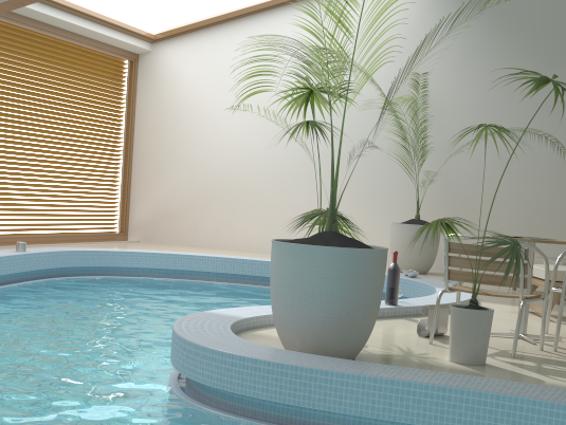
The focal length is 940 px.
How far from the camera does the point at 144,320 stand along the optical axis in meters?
8.01

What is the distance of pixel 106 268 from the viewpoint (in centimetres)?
1164

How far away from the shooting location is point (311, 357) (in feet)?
15.8

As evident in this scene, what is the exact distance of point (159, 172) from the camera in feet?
49.2

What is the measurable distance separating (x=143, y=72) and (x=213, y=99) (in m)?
1.32

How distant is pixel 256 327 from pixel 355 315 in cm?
132

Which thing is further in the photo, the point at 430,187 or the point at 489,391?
the point at 430,187

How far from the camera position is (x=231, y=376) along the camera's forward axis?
4.78 metres

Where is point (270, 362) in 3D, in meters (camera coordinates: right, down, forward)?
(-0.06, 0.75, 4.65)

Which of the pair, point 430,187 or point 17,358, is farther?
point 430,187

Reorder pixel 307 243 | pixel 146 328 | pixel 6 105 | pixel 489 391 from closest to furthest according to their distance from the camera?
1. pixel 489 391
2. pixel 307 243
3. pixel 146 328
4. pixel 6 105

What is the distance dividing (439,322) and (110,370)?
2.33m

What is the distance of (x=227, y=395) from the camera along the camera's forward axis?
492cm

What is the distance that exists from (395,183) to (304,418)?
927 cm

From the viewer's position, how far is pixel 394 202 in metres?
13.7

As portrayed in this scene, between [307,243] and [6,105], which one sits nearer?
[307,243]

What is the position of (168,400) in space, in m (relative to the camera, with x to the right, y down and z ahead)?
(-0.62, 1.03, 5.05)

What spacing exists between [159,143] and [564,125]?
605cm

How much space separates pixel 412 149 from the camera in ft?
41.9

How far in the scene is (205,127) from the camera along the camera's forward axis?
14727 millimetres

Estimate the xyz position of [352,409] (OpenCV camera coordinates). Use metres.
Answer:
(0.33, 0.95, 4.49)

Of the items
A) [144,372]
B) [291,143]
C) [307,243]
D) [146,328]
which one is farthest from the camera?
[291,143]

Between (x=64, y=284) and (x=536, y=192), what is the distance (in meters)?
6.56
